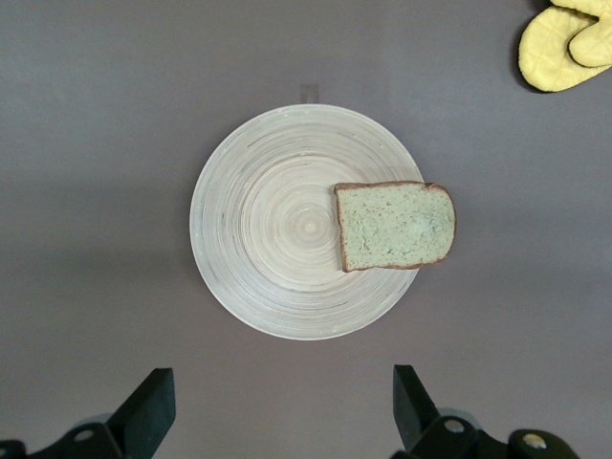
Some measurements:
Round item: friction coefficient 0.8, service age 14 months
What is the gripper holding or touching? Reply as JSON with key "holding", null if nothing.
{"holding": null}

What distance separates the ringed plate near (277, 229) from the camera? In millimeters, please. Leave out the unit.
490

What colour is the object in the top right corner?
Pale yellow

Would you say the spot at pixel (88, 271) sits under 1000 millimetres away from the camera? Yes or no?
yes

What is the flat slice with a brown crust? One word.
Bread

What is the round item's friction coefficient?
0.8

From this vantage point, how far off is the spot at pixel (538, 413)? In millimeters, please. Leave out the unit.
607

